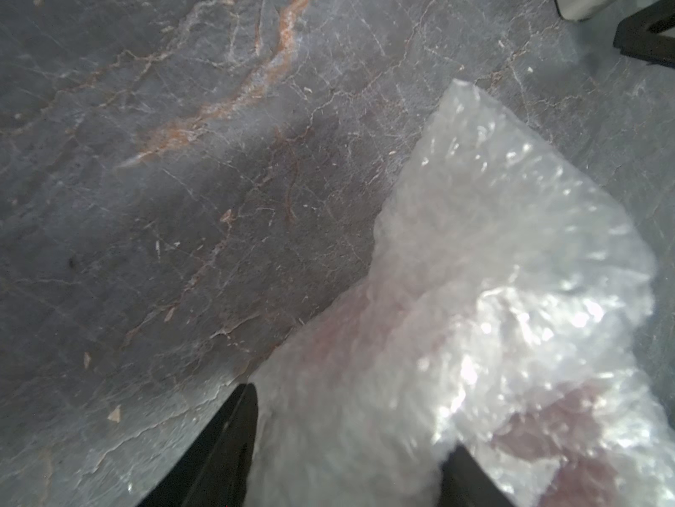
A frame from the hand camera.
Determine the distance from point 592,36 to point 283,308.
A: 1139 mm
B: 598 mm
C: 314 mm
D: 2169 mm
C
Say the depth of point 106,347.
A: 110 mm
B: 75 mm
A
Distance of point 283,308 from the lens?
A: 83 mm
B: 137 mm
B
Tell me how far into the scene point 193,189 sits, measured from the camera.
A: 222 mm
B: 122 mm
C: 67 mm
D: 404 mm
B
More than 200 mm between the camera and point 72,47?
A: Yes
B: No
B
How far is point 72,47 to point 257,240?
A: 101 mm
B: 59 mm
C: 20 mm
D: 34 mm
A
